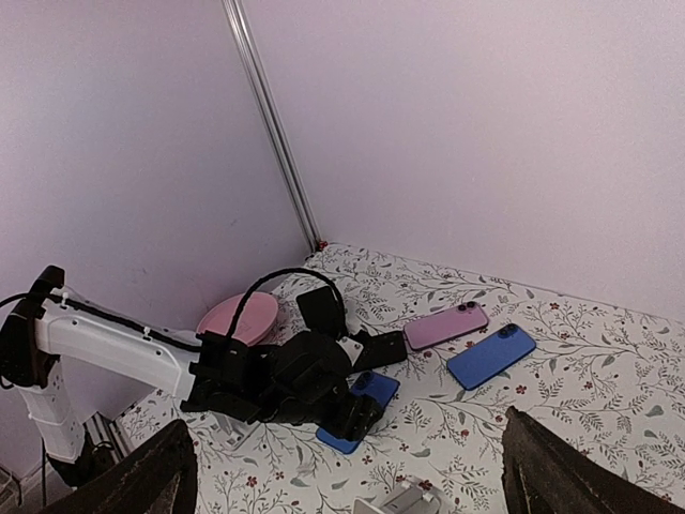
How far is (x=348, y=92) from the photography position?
2.243ft

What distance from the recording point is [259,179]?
34.75 inches

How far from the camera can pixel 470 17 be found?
448 millimetres

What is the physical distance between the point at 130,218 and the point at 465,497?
0.763 metres

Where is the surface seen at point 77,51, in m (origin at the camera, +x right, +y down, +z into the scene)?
(-0.515, -0.393, 0.498)

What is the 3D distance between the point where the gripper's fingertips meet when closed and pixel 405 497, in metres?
0.363

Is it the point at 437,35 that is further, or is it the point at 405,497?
the point at 437,35

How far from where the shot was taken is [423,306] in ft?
2.280

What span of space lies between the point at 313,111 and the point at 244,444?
683mm

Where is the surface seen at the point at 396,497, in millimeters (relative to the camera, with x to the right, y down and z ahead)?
(62, 283, 360)

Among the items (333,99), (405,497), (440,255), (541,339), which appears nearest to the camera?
(405,497)

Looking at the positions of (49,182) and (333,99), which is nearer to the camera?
(49,182)

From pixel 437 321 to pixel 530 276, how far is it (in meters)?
0.206

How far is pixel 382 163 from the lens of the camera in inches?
28.92

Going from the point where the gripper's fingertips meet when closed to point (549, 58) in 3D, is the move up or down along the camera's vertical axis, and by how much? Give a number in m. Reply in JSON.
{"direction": "up", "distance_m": 0.331}

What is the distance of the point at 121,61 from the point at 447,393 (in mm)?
858

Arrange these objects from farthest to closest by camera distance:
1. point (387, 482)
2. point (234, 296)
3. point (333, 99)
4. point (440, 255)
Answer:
point (234, 296)
point (440, 255)
point (333, 99)
point (387, 482)

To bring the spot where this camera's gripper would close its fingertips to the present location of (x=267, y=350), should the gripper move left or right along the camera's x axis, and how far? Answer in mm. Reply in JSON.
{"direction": "left", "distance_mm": 93}

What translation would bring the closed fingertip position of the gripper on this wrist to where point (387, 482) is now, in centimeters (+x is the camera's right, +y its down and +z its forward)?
(5.8, 25.1, 32.8)

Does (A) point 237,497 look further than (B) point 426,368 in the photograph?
No

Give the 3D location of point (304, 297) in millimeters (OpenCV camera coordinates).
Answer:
(-71, 76, 656)

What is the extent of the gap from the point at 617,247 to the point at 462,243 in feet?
1.013

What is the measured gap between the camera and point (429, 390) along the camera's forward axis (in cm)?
53.2

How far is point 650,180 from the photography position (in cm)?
39.4

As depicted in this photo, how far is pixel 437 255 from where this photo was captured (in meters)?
0.778

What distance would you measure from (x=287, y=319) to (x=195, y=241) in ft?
0.906

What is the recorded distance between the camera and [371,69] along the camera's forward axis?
61.7 centimetres
